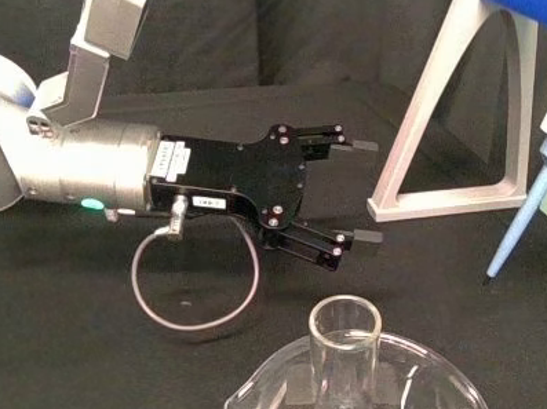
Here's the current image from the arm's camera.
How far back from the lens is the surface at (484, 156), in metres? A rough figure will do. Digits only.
0.91
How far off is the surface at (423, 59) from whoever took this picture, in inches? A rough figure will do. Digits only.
32
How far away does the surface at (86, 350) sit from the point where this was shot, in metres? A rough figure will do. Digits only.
0.37
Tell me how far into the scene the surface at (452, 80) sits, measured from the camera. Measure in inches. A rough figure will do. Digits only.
32
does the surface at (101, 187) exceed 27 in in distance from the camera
No
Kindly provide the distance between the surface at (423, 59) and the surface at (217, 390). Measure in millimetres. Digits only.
623
